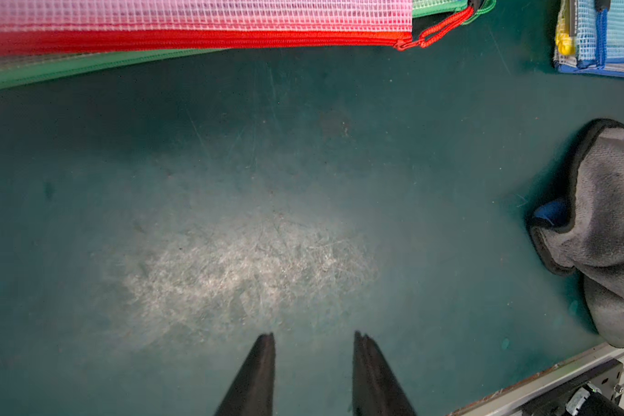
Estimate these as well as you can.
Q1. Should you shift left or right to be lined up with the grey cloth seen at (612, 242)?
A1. right

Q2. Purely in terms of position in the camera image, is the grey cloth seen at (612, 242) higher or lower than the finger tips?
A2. higher

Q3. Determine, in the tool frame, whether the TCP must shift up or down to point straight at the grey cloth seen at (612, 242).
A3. down

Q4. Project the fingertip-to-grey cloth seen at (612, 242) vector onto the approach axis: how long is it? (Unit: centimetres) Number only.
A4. 16.9

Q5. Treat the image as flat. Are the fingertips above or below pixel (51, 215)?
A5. below

